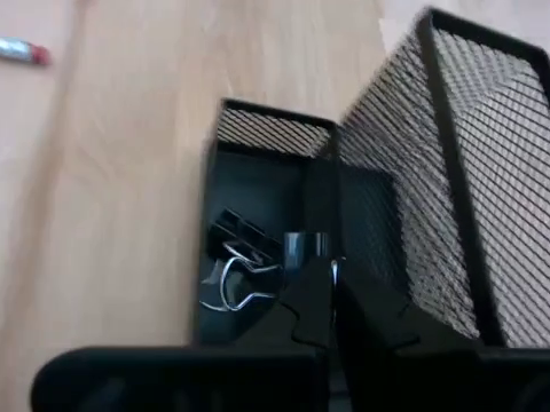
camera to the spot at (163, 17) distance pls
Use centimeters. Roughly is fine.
around 20 centimeters
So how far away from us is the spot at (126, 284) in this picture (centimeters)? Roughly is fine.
around 15 centimeters
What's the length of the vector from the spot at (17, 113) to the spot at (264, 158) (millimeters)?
around 107 millimeters
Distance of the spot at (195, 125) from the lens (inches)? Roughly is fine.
around 7 inches
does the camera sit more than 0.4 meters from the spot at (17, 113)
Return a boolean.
false
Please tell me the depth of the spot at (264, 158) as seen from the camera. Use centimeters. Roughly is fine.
around 19 centimeters
